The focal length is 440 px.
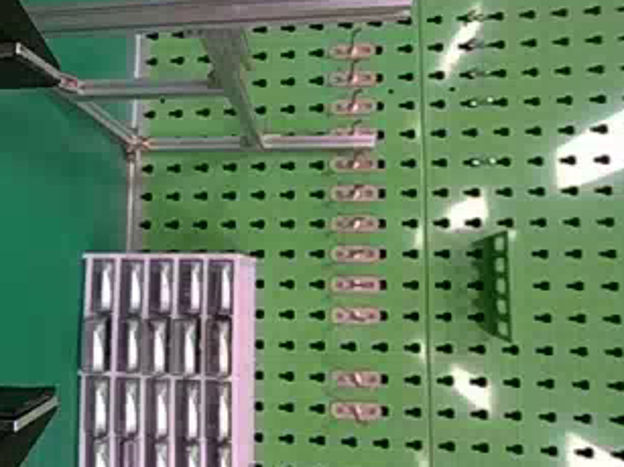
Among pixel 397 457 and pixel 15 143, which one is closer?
pixel 15 143

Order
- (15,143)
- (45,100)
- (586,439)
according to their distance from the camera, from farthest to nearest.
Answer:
1. (586,439)
2. (45,100)
3. (15,143)

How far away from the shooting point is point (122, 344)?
0.573 meters

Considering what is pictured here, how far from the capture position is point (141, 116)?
0.761 metres

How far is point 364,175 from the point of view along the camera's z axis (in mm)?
743

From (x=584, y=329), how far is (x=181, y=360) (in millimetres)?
606

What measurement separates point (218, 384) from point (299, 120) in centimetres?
44.8

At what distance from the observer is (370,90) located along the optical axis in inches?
29.85

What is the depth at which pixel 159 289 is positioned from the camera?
582 millimetres

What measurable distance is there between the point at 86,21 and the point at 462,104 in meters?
0.608

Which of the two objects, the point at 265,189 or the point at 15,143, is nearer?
the point at 15,143

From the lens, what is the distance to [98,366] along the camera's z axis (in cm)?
55.8

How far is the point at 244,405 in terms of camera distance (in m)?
0.619

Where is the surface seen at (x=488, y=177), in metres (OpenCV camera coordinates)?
(0.283, -0.090, 0.740)

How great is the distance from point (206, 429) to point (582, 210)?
65.5 cm

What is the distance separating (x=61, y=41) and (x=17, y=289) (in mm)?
324

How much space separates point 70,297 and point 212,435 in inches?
10.42

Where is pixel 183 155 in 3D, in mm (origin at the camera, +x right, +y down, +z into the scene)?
(-226, -138, 754)

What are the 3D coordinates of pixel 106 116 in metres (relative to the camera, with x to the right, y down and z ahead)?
(-0.303, -0.173, 0.620)

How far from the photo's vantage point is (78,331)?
0.574m

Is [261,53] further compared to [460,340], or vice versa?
[261,53]

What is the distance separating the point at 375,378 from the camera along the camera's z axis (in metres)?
0.710

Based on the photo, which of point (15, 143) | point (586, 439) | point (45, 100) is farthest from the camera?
point (586, 439)
